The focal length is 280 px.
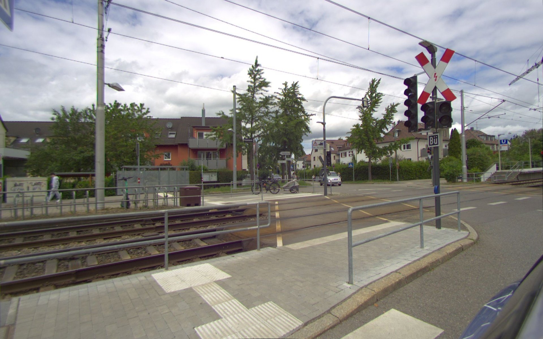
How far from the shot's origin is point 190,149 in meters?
38.0

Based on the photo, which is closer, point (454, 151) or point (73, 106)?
point (73, 106)

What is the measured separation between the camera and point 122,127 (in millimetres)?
24254

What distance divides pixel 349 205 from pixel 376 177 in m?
31.2

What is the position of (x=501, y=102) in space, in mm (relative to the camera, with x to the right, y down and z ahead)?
(20599, -5435, 24797)

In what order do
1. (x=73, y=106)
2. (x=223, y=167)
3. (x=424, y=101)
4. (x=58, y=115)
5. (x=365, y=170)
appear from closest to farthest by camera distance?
(x=424, y=101)
(x=58, y=115)
(x=73, y=106)
(x=223, y=167)
(x=365, y=170)

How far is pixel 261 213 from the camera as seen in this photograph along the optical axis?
415 inches

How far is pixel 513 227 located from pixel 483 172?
25797 mm

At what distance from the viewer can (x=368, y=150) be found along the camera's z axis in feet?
118

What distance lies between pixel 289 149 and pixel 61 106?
70.5 feet

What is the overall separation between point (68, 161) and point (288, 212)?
74.5 ft

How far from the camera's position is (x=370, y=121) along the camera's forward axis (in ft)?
116

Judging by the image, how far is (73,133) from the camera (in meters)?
24.9

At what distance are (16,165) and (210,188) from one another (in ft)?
75.3

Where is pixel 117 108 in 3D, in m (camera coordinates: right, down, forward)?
(-13.61, -5.02, 25.43)

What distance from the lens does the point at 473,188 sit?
60.7 feet

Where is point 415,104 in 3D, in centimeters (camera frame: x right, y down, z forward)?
(371, -151, 706)

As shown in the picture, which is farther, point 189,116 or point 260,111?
point 189,116

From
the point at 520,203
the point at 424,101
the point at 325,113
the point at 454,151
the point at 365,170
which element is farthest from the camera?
the point at 454,151

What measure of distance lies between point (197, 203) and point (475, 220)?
10.3 metres

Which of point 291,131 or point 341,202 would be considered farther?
point 291,131

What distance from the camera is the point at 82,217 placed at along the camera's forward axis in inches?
360

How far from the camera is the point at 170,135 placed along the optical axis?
136ft
